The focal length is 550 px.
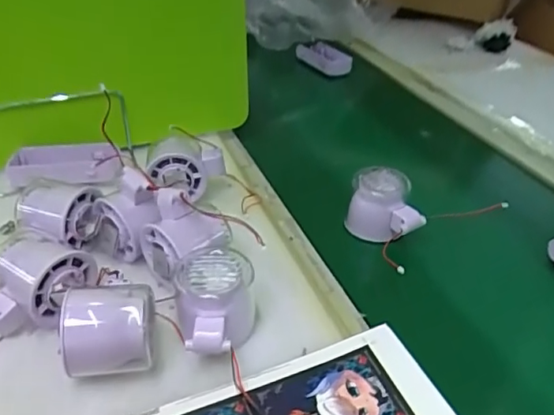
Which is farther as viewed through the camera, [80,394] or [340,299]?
[340,299]

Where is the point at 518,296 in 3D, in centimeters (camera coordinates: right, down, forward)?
(25.1, 9.2, 57.0)

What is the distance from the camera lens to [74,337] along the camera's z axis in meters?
0.360

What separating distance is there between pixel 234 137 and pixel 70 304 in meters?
0.375

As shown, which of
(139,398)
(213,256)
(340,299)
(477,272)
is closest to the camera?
(139,398)

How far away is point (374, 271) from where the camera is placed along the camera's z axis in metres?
0.574

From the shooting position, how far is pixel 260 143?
78.9 centimetres

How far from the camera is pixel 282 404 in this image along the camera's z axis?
35.8 cm

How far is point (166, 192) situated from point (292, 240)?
0.138 metres

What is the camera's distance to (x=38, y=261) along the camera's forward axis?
40.0 centimetres

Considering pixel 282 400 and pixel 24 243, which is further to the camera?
pixel 24 243

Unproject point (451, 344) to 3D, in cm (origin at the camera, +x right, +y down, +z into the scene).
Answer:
(19.7, 15.5, 62.2)

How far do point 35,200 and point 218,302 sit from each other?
8.43 inches

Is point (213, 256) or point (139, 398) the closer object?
point (139, 398)

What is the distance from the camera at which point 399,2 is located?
3.671 feet

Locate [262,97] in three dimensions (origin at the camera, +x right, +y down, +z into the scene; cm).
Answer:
(-2.7, -20.1, 100.4)

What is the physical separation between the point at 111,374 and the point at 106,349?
0.074 ft

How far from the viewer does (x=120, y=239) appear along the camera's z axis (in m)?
0.459

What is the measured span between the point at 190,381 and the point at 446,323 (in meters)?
0.342

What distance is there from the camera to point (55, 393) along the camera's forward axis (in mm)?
364

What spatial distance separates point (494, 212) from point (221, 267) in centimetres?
27.6

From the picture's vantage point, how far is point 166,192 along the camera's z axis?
43.7cm

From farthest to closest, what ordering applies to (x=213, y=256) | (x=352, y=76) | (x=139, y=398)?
1. (x=352, y=76)
2. (x=213, y=256)
3. (x=139, y=398)
